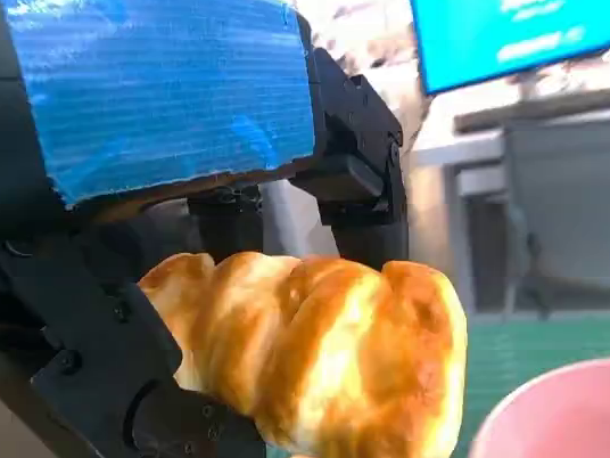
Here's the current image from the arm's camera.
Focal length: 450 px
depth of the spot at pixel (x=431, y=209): 2834 millimetres.
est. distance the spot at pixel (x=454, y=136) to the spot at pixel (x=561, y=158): 305 millimetres.
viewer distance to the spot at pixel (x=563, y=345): 403 millimetres.
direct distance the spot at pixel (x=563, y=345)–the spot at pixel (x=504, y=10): 951 millimetres.
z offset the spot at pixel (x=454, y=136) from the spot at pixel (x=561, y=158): 260 millimetres.
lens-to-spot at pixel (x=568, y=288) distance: 1003 millimetres.
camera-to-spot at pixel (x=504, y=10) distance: 1074 millimetres.
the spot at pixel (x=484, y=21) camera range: 1085 millimetres.
